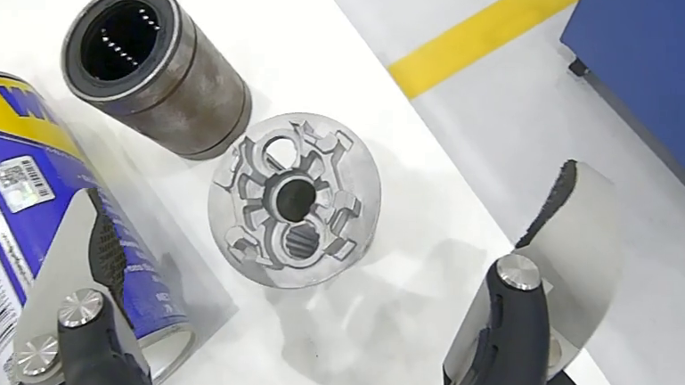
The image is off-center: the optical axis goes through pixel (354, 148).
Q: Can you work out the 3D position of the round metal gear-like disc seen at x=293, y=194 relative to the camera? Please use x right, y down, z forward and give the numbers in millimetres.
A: -14, 17, 148
